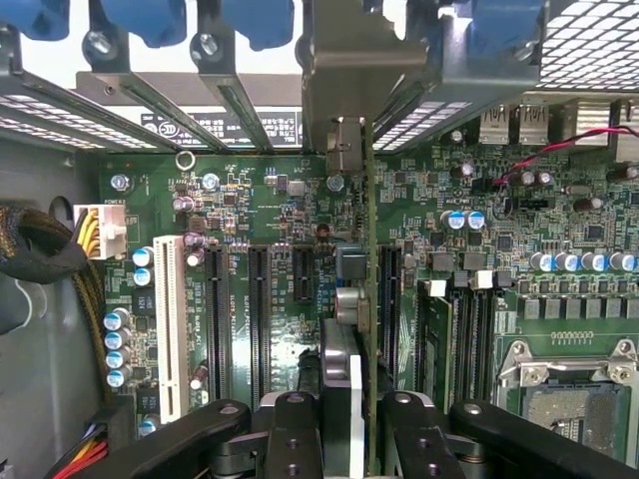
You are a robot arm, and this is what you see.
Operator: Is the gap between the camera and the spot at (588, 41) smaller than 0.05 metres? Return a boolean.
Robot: false
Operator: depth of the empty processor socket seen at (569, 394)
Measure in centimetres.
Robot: ~19.7 centimetres
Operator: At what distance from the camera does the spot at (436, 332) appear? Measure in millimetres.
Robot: ~171 millimetres
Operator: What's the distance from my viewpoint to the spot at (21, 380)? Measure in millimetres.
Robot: ~142 millimetres
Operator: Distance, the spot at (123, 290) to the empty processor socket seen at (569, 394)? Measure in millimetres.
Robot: ~226 millimetres
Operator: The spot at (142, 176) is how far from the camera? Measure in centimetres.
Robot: ~18.1 centimetres
